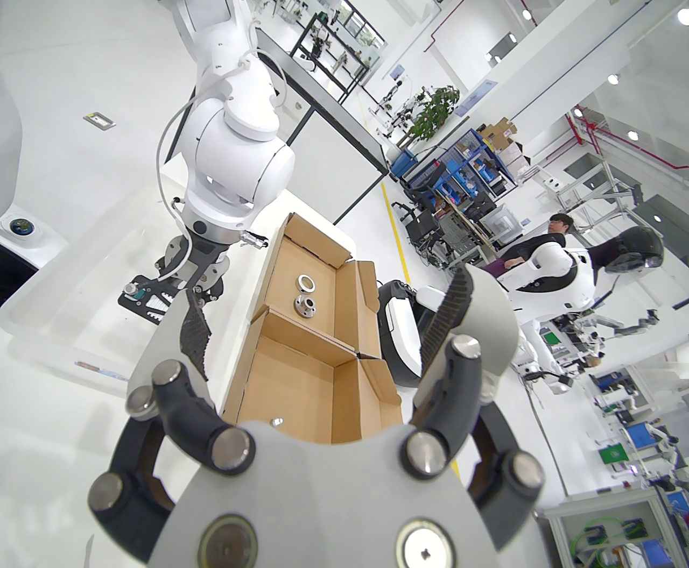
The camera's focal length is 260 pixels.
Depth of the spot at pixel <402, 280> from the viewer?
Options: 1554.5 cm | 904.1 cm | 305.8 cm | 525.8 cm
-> 305.8 cm
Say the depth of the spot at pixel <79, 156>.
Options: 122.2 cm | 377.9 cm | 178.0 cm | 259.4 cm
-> 122.2 cm
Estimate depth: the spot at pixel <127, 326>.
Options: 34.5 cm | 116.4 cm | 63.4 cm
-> 34.5 cm
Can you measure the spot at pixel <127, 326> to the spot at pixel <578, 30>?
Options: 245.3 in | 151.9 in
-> 245.3 in
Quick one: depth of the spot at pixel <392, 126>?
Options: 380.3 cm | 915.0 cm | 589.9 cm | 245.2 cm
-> 589.9 cm
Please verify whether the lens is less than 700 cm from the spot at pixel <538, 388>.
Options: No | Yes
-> Yes
